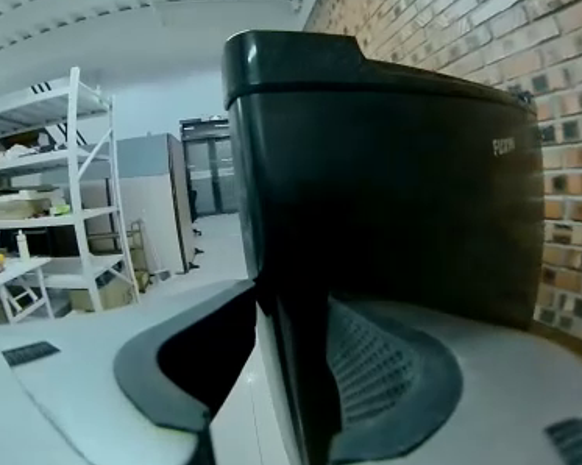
Give me the range from the camera to the spot at 153,145. I need it in meters.
2.56

The door at 390,198 — depth? I need it in meters.
0.11

depth from camera for the spot at 202,66
I need it in meters.
3.88

Looking at this photo, what's the depth of the spot at 170,50? I need it in meters.
1.62

